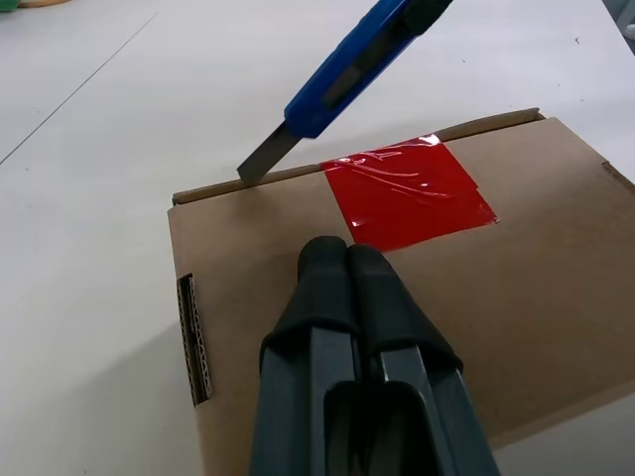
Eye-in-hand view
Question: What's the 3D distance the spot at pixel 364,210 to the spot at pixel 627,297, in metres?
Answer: 0.076 metres

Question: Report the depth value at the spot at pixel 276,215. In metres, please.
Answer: 0.126 metres

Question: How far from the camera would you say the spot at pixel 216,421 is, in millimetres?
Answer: 85 millimetres

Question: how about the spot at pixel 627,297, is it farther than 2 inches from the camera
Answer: yes

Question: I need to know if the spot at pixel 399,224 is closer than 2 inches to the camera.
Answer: no

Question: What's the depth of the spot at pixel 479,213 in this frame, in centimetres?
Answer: 12.5 centimetres

